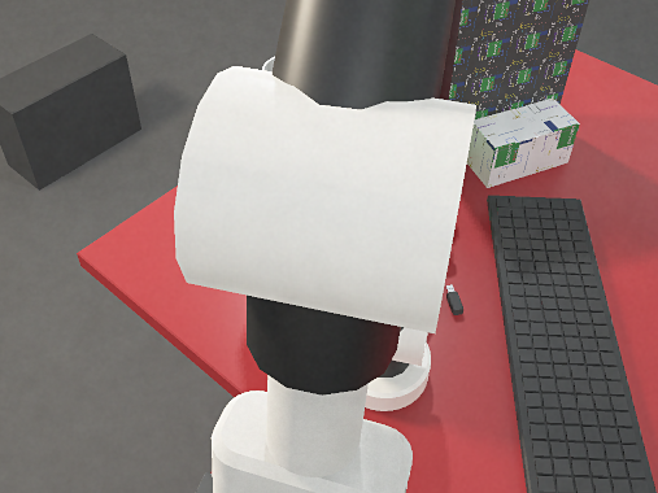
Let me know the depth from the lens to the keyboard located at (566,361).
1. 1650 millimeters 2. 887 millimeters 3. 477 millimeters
2
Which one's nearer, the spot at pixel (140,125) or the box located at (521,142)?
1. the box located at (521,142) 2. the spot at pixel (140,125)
1
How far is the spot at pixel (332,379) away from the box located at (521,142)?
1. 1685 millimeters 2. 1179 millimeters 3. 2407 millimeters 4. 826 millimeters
4
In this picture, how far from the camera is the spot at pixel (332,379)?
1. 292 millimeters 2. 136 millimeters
1
